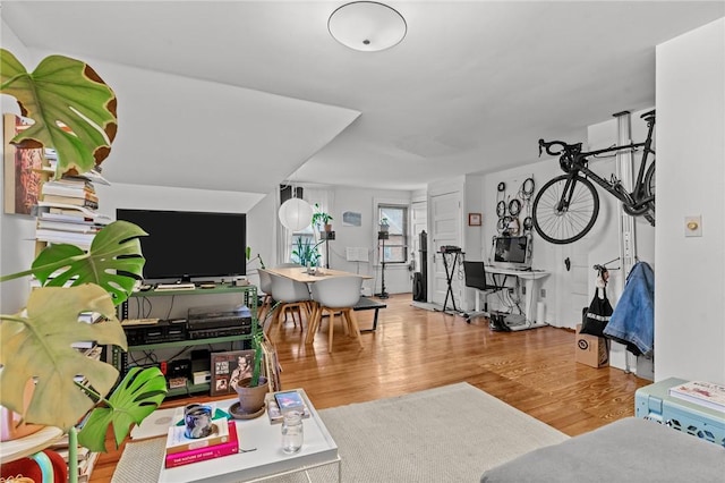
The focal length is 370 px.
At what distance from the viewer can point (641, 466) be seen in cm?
105

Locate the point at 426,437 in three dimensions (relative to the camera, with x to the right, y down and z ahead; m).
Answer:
(0.37, 1.14, 2.14)

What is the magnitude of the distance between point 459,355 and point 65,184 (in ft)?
11.1

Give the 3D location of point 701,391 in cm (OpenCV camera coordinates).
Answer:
(168, 74, 181)

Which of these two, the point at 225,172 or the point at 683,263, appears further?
the point at 225,172

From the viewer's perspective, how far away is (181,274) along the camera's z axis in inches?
116

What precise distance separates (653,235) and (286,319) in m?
4.27

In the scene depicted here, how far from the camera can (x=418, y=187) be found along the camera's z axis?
25.2 feet

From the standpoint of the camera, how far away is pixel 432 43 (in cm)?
205

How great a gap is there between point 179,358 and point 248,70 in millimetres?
2313

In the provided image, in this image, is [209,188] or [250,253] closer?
[209,188]

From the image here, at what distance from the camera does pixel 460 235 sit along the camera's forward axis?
6.05 meters

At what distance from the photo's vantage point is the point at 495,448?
202cm

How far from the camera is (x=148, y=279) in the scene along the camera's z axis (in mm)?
2863

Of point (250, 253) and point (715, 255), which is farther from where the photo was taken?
point (250, 253)

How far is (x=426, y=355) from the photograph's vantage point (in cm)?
368

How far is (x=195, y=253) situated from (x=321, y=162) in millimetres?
2573

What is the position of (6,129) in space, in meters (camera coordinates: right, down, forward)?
(-1.58, -0.49, 1.62)

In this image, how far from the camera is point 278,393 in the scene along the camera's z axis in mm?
1847

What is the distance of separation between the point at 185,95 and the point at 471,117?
92.5 inches

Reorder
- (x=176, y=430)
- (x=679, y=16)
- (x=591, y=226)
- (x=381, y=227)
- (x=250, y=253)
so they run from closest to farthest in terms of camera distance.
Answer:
(x=176, y=430), (x=679, y=16), (x=591, y=226), (x=250, y=253), (x=381, y=227)

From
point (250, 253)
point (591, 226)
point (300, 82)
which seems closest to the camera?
point (300, 82)

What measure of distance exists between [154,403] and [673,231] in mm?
2622
